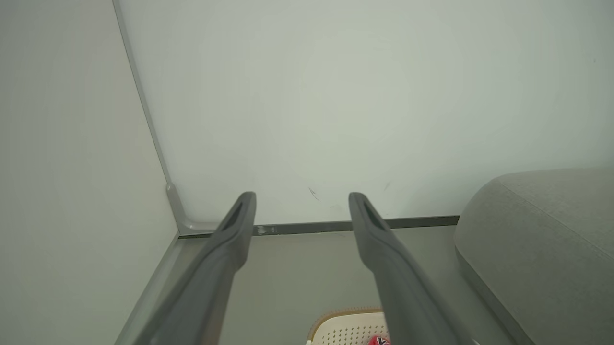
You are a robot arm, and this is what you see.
- the camera and the surface at (388, 246) more than 1 in apart? Write 1 for yes and 0 for no.
- 1
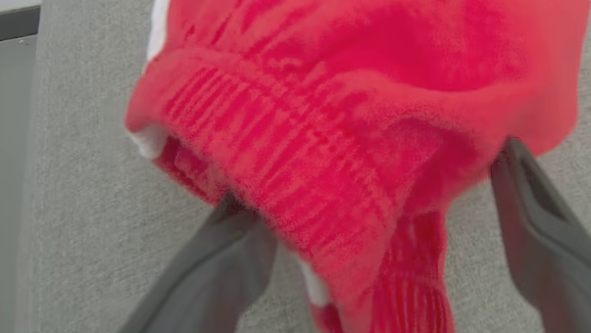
- the camera and the surface at (0, 47) more than 20 in apart? Write 1 for yes and 0 for no.
- 1
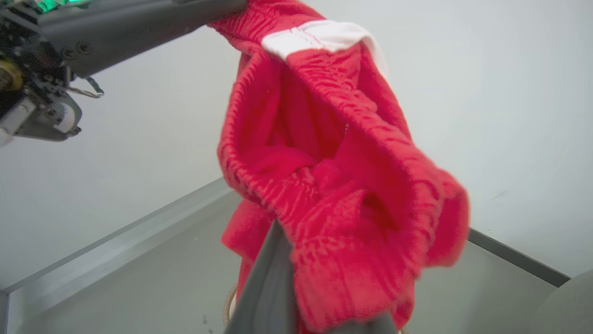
- the camera and the surface at (405, 16) more than 14 in apart? Write 1 for yes and 0 for no.
- 1
